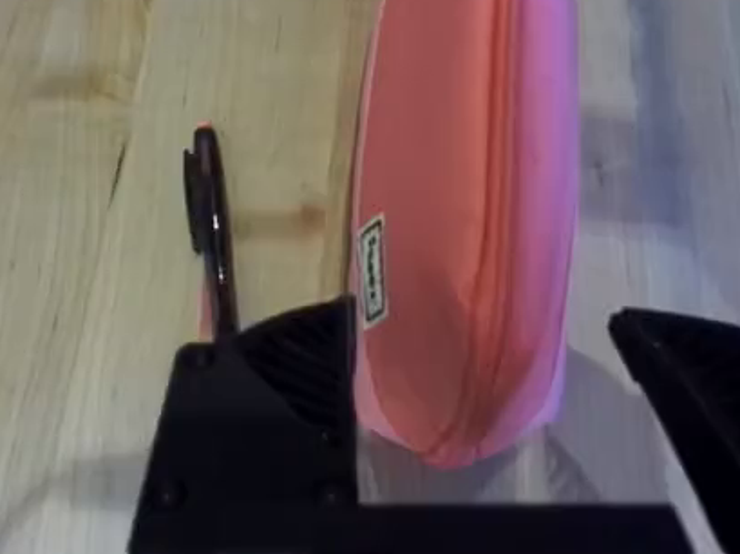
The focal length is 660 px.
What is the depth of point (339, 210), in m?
0.282
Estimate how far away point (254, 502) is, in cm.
11.8
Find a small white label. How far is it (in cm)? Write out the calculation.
Location: (371, 236)
Edge pixels: (370, 220), (375, 325)
Size in pixels = sqrt((375 - 370)^2 + (325 - 220)^2) = 105 px
Real size: about 3.8 cm
Distance from the camera = focal length * real size / size in pixels = 660 * 3.8 / 105 = 23.9 cm
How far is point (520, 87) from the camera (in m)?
0.195
